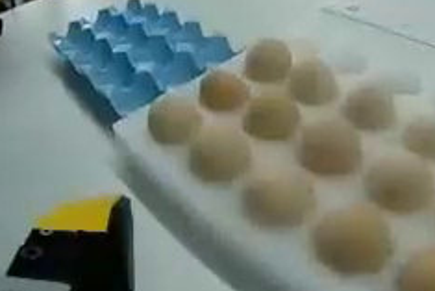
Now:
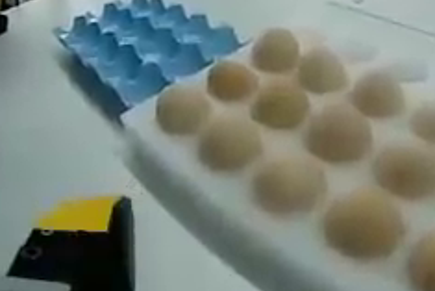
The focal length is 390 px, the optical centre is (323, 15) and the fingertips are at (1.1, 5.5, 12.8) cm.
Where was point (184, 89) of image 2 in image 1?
[176, 99]
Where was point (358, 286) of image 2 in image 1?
out of view
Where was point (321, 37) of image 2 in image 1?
[314, 48]
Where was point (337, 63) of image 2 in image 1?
[329, 75]
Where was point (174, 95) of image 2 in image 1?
[166, 105]
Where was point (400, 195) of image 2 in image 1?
[390, 210]
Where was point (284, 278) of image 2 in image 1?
out of view
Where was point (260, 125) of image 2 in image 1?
[250, 136]
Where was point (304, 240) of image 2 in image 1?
[293, 254]
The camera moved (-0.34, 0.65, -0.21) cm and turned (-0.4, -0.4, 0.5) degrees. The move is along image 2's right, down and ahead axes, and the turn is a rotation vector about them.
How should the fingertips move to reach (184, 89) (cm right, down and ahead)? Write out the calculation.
In image 1: (176, 99)
Lens distortion: too large to triangulate
Estimated depth: about 29.3 cm
Right of the camera: about -11.0 cm
Down from the camera: about 5.9 cm
Offset = (right, down, depth) - fingertips = (-11.0, 5.9, 29.3) - (1.1, 5.5, 12.8) = (-12.1, 0.4, 16.5) cm
Would closing now pinch that exact spot? no
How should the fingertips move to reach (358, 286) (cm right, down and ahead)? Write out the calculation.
In image 1: out of view, so can't triangulate
Estimated depth: about 15.3 cm
Right of the camera: about 1.7 cm
Down from the camera: about 12.9 cm
Offset = (right, down, depth) - fingertips = (1.7, 12.9, 15.3) - (1.1, 5.5, 12.8) = (0.6, 7.4, 2.5) cm
Would closing now pinch that exact spot? no
